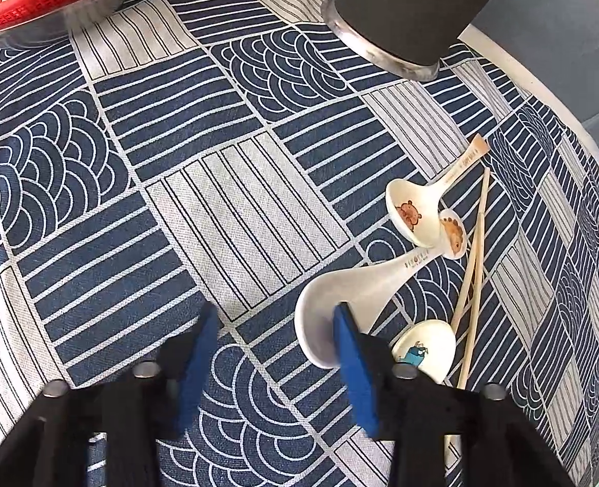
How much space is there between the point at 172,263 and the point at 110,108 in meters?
0.092

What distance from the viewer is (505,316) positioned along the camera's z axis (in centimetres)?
18.3

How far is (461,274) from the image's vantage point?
17.7 cm

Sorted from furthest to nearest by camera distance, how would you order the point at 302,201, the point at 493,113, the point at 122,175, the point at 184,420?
1. the point at 493,113
2. the point at 302,201
3. the point at 122,175
4. the point at 184,420

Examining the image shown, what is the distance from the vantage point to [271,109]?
0.165 metres

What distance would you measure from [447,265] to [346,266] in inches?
2.76

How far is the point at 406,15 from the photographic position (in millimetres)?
172

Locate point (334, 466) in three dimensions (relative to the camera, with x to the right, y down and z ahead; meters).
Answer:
(0.019, 0.105, 0.122)

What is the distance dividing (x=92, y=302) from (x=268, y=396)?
0.275ft

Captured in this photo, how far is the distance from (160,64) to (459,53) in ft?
0.988

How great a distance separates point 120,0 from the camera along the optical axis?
0.462 ft

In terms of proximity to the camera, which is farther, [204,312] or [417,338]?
[417,338]

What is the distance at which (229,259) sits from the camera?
135 millimetres

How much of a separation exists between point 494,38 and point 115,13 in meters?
0.465

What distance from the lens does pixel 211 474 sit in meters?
0.105

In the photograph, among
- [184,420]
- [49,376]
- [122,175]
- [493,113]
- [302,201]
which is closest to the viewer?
[184,420]

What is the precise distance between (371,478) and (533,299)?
18.3 centimetres

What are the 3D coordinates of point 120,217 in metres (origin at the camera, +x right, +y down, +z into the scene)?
(-0.078, -0.011, 0.123)

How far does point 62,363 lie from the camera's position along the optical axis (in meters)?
0.097

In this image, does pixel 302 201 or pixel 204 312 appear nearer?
pixel 204 312

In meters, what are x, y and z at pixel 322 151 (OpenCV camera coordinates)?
(0.013, -0.049, 0.167)

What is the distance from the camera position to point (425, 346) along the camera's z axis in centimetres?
14.6

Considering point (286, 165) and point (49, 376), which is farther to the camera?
point (286, 165)
